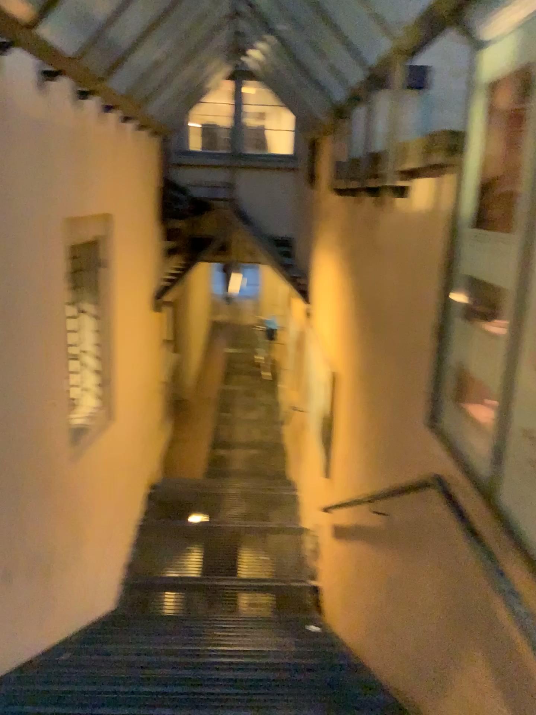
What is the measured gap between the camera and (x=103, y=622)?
3875 mm

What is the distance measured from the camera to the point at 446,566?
6.27 ft

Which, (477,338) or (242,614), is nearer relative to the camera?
(477,338)

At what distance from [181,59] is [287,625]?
3.89 m

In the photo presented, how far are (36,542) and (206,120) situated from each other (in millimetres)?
3034

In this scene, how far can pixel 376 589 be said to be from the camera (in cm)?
267

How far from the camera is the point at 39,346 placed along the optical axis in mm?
3279

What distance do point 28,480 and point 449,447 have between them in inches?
93.0

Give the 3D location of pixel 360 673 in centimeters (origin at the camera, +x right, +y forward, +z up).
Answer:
(42, 269, -146)

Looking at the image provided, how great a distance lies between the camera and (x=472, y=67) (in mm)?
1812

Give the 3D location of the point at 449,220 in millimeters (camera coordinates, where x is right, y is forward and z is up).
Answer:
(608, 1979, 429)

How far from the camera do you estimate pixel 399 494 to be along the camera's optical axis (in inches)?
96.1

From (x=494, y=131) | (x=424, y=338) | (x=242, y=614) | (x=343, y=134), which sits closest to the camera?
(x=494, y=131)

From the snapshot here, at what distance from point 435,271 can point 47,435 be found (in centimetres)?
255

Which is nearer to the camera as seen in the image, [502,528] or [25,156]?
[502,528]

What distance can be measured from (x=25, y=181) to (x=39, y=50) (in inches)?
24.6

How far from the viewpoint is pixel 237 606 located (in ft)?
14.9

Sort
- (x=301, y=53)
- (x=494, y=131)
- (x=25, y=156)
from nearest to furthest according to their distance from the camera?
(x=494, y=131) → (x=25, y=156) → (x=301, y=53)

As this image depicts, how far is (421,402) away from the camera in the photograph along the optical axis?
2.25m

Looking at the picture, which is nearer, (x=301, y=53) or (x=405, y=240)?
(x=405, y=240)

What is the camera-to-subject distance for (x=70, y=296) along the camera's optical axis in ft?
15.2

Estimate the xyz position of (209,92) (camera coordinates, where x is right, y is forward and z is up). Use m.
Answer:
(-0.41, 4.22, 1.83)

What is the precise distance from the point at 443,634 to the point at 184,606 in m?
2.97
